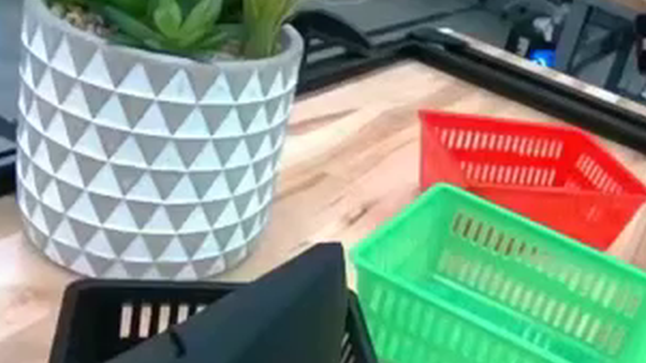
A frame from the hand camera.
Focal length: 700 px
How far from the camera would you say point (561, 157) is? Use cm. Digits only.
=> 56.0
Give me the depth of point (606, 349). Use cm. Digits only.
=> 38.4
Find the distance between point (187, 344) and point (561, 157). Use cm. Digits only.
=> 52.9
how far away is point (35, 74) from the camera in this shot
Use cm. Digits only.
=> 34.8
Determine the additional camera distance of point (280, 102) over point (187, 344). Use cm. Digits only.
=> 29.3
What depth would a depth sensor at the camera report for point (597, 102)? Use cm. Digits only.
=> 78.0
